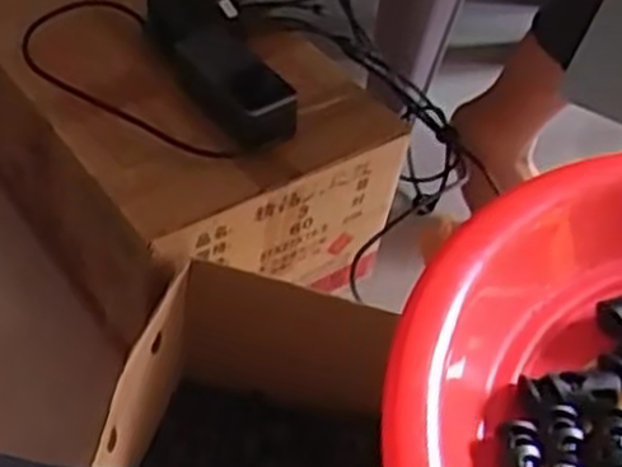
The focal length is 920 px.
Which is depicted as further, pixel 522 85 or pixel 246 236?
pixel 522 85

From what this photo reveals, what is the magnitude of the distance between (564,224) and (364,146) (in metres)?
0.50

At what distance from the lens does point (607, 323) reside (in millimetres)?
315

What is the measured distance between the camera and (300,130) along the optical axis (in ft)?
2.82

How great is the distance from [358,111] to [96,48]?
25.9cm

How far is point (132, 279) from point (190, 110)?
17.3cm

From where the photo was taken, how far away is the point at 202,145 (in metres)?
0.79

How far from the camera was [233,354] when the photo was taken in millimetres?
807

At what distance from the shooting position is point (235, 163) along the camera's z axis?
787 mm

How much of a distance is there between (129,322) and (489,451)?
1.849ft

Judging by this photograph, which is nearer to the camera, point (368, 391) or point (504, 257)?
point (504, 257)

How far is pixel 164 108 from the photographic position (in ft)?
2.69

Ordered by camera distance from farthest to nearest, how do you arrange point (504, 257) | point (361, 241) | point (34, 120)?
point (361, 241) > point (34, 120) > point (504, 257)

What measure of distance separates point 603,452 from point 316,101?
643 mm

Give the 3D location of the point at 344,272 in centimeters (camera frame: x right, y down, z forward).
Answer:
(3.1, 3.9, 93.5)

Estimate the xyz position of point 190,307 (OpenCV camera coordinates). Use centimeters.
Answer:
(-10.2, 6.2, 77.4)

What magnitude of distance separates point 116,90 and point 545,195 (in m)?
0.59

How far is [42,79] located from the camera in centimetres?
77.9

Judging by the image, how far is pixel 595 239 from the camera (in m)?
0.33

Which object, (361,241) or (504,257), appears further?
(361,241)

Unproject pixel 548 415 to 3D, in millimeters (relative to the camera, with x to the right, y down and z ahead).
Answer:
(67, 51, 280)

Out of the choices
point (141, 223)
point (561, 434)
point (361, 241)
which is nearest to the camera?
point (561, 434)

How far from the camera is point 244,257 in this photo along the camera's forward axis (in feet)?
2.63
